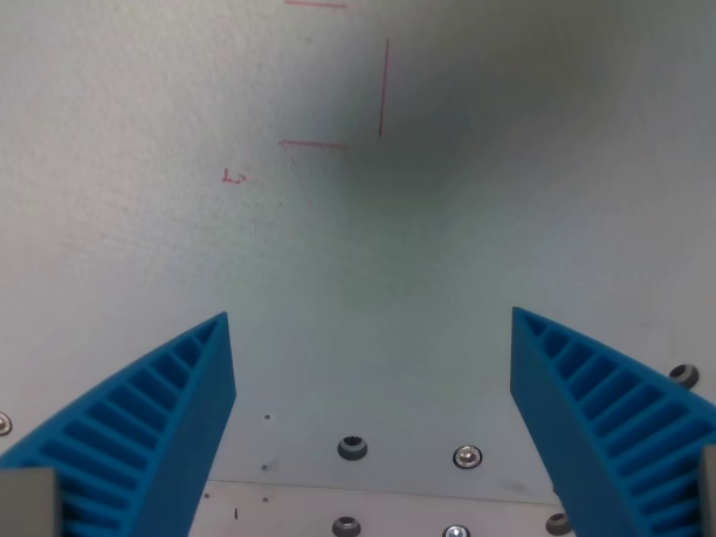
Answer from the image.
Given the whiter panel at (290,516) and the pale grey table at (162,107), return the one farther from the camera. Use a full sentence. Between the whiter panel at (290,516) and the pale grey table at (162,107), the object deeper in the scene is the whiter panel.
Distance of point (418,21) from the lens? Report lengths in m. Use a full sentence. Looking through the camera, point (418,21) is about 0.337 m away.
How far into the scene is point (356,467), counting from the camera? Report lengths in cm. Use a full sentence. Point (356,467) sits 43.0 cm from the camera.
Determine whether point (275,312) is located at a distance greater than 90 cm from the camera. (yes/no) no
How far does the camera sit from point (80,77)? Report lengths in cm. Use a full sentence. The estimated depth of point (80,77) from the camera is 34.6 cm.
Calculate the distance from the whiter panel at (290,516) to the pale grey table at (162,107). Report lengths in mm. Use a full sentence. In the real scene, the whiter panel at (290,516) and the pale grey table at (162,107) are separated by 258 mm, point to point.
